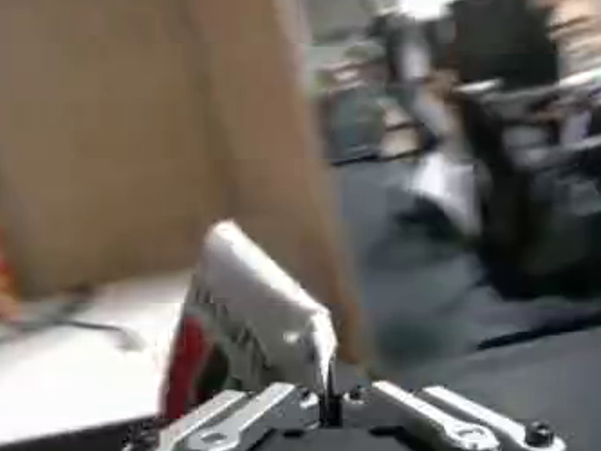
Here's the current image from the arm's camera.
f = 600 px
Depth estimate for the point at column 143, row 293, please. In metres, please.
1.21 metres
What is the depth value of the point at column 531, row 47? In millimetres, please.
2364 millimetres
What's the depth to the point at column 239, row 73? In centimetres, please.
119 centimetres
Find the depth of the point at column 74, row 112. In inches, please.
54 inches
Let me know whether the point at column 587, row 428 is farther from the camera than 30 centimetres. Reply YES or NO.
YES
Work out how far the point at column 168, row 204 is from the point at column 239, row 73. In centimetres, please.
41 centimetres
